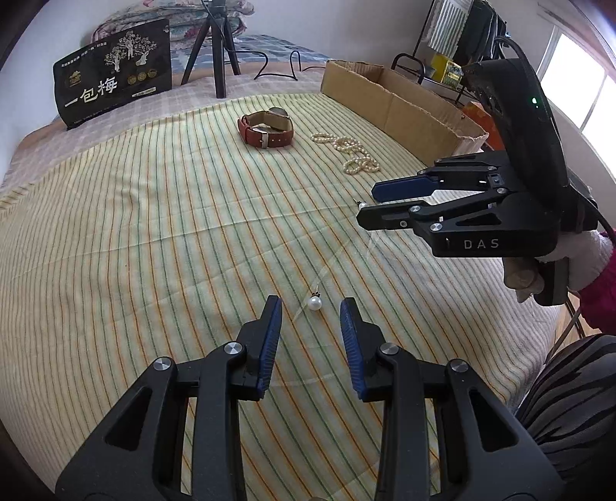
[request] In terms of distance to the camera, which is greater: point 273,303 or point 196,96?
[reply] Point 196,96
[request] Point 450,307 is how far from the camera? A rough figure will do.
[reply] 156 millimetres
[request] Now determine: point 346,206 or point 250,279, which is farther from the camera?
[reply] Point 346,206
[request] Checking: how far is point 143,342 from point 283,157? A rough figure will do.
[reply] 192 millimetres
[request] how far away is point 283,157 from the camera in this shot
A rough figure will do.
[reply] 215 millimetres
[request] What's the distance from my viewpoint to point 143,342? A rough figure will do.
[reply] 105 millimetres
